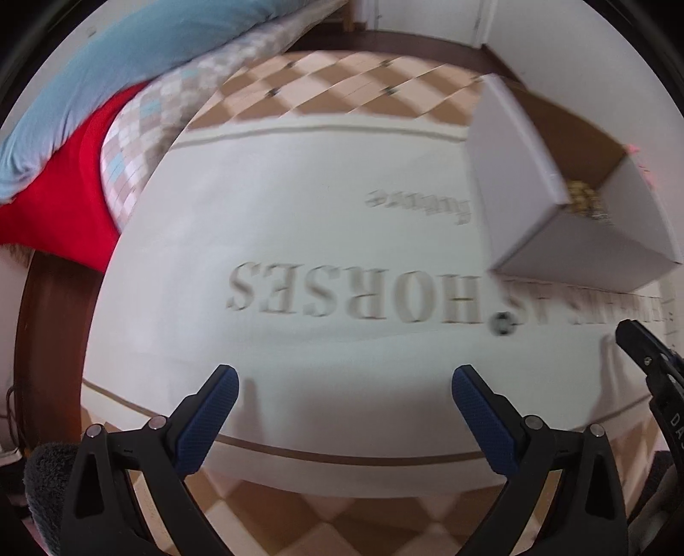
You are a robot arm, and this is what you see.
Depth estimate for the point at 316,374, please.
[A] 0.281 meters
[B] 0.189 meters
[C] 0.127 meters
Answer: [C]
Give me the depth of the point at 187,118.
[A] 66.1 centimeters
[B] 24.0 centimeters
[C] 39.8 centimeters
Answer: [B]
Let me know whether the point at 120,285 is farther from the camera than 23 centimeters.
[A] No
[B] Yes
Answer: [A]
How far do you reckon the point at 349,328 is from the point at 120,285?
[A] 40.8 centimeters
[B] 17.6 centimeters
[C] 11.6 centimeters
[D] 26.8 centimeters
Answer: [B]
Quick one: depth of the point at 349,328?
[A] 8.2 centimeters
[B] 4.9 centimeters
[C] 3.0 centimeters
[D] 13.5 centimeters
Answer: [D]
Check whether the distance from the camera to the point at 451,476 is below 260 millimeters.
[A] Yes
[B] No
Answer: [A]
